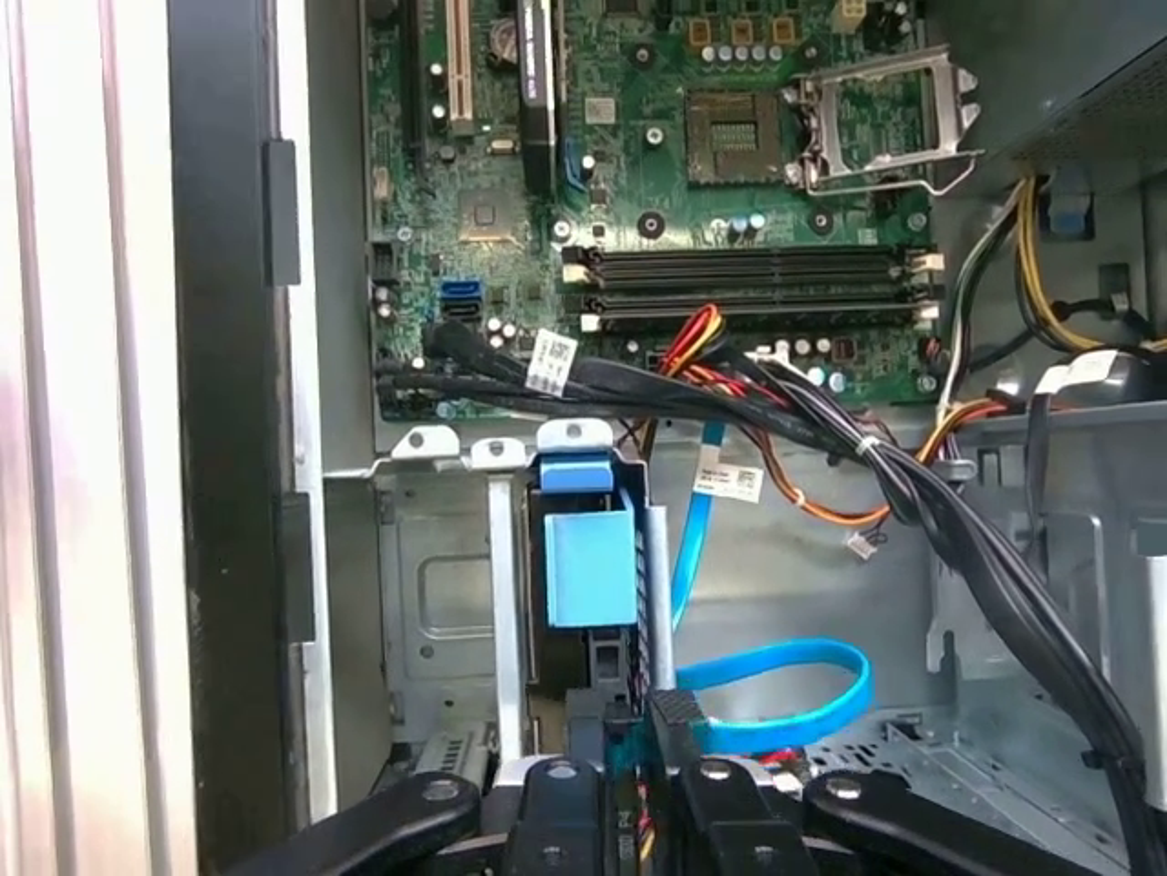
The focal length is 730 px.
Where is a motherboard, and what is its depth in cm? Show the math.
Location: (586, 172)
Edge pixels: (369, 202), (929, 202)
Size in pixels = 929 − 369 = 560 px
Physical size ≈ 24.3 cm
Depth = focal length × physical size ÷ size in pixels = 730 × 24.3 ÷ 560 = 31.7 cm
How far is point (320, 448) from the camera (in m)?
0.156
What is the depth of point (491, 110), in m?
0.308
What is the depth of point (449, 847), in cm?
9.9
